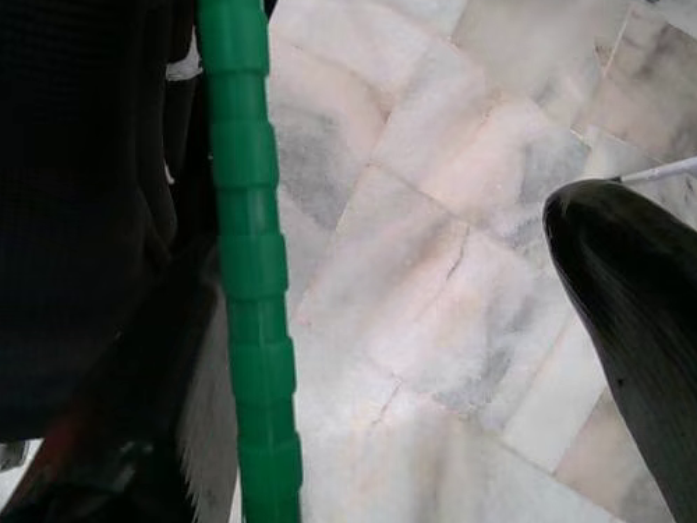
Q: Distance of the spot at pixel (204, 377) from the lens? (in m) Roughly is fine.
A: 0.07 meters
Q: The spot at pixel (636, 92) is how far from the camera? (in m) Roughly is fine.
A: 1.08 meters
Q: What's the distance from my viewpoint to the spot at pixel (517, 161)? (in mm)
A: 972 millimeters
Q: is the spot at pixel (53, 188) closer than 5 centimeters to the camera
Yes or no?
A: no
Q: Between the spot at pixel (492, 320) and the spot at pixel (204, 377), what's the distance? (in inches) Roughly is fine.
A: 35 inches
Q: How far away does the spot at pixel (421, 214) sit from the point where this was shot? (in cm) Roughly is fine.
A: 90 centimeters
